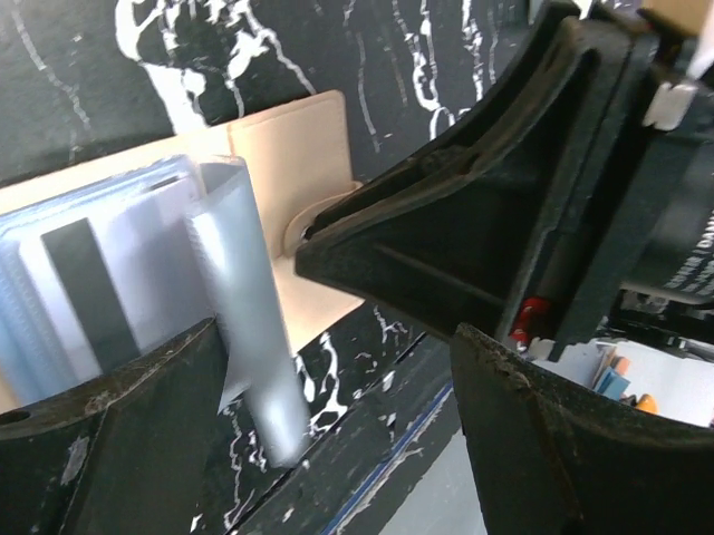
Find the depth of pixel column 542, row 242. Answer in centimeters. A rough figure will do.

approximately 14 centimetres

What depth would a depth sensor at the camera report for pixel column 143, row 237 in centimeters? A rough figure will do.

approximately 14 centimetres

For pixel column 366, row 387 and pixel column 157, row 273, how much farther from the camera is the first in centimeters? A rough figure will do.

approximately 13 centimetres

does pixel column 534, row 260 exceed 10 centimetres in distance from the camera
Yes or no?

yes

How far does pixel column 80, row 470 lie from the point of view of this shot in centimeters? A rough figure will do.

approximately 7 centimetres

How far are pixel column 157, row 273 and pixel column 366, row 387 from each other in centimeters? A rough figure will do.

approximately 16 centimetres

